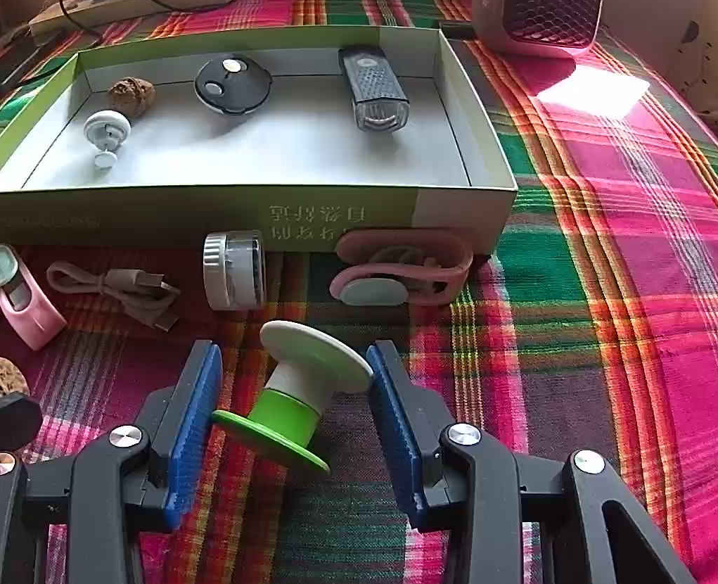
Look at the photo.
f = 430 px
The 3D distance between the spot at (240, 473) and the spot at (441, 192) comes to 0.11 meters.
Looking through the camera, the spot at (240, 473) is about 0.12 meters away.
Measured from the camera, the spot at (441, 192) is 0.14 meters away.
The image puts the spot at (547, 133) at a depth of 0.22 meters.
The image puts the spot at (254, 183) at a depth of 0.14 meters.
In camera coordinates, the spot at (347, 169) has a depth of 0.20 meters.
